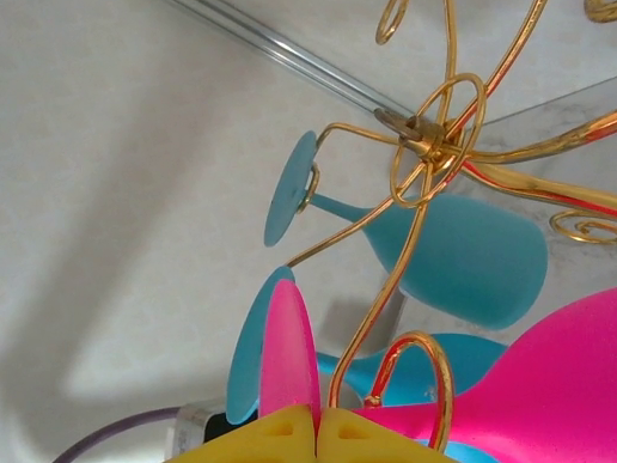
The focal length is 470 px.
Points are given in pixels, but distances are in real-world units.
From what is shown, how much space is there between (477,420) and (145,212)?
654 mm

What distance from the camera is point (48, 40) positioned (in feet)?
2.209

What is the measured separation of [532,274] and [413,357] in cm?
10.2

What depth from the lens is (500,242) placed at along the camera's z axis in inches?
11.32

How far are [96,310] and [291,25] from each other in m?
0.513

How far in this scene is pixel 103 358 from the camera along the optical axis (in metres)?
0.679

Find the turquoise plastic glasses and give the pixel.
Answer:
(457, 253)

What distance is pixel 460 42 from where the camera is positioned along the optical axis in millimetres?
604

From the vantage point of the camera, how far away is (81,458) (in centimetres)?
64.3

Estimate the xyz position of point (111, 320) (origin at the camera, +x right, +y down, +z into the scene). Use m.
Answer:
(-0.288, 0.130, 0.685)

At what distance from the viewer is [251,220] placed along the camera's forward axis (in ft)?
2.512

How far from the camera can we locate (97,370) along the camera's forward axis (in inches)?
26.56

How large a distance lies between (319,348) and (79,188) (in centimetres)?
45.2

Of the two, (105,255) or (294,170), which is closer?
(294,170)

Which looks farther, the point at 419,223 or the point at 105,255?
the point at 105,255

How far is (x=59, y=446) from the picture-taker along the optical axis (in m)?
0.653

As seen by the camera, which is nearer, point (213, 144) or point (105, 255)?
point (105, 255)

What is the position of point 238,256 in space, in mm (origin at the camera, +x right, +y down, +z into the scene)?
(-112, 41, 756)
